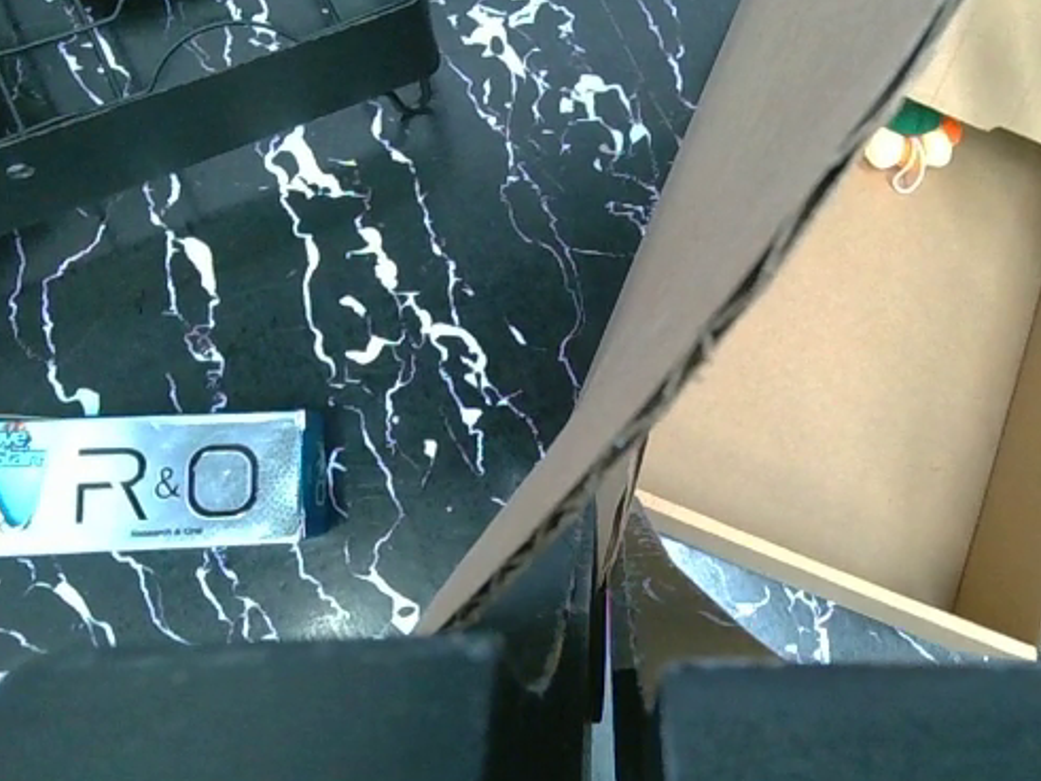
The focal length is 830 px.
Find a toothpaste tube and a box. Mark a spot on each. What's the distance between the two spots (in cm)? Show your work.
Toothpaste tube: pixel (223, 478), depth ≈ 29.0 cm
Box: pixel (878, 442), depth ≈ 35.6 cm
Difference across the image ≈ 25.1 cm
Depth difference = 35.6 − 29.0 = 6.6 cm
Straight-line distance = √(difference across the image² + depth difference²) = √(25.1² + 6.6²) = 26.0 cm
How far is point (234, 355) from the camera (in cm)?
33.4
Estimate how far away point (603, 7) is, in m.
0.38
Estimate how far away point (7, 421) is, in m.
0.28
